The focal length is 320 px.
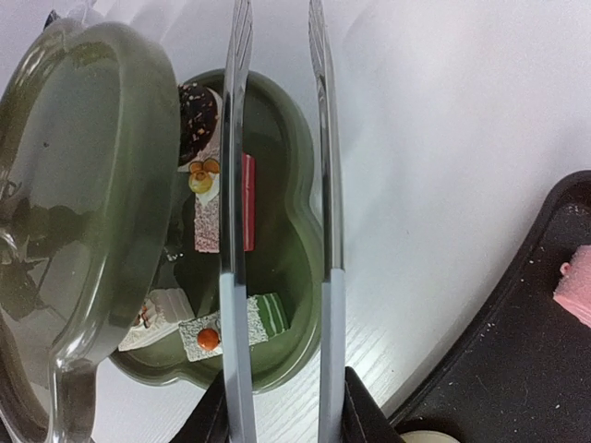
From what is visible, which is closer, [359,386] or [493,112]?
[359,386]

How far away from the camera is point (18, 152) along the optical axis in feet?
0.461

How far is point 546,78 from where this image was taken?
5.93 inches

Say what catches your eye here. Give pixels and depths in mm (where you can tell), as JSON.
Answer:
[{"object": "chocolate doughnut", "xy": [197, 109], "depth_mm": 202}, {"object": "dark green three-tier stand", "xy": [92, 185]}, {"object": "green striped cake", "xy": [270, 314], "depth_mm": 185}]

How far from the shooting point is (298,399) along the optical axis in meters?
0.199

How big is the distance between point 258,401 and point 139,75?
0.221 meters

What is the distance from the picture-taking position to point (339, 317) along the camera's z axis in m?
0.076

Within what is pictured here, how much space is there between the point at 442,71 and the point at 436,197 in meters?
0.087

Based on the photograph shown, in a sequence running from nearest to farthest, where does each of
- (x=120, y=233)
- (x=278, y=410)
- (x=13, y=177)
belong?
(x=120, y=233) < (x=13, y=177) < (x=278, y=410)

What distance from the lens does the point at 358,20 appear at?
0.205 meters

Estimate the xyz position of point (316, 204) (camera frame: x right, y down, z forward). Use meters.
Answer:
(0.017, -0.011, 0.204)

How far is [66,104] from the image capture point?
118mm

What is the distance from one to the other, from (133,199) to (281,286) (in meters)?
0.145

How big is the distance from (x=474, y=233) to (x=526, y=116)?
0.087 meters

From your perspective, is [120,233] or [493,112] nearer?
[120,233]

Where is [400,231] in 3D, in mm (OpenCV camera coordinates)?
(67, 6, 185)

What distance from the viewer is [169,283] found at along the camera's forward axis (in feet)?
0.788

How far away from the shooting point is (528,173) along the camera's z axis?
15.6 centimetres
